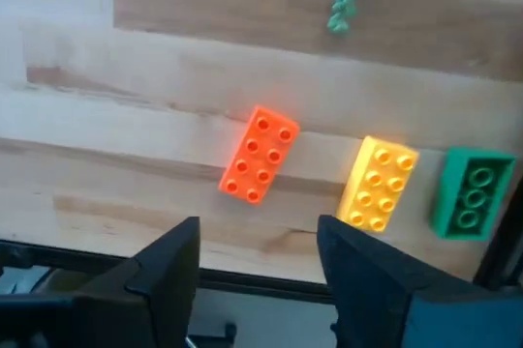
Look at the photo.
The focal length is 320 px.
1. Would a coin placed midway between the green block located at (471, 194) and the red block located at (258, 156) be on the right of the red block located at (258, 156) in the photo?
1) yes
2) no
1)
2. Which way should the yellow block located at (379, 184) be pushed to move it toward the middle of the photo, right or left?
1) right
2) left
2)
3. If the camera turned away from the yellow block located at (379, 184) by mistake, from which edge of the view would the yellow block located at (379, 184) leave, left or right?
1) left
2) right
2)
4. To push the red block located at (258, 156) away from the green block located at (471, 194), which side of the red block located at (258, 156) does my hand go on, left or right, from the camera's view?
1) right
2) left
1)
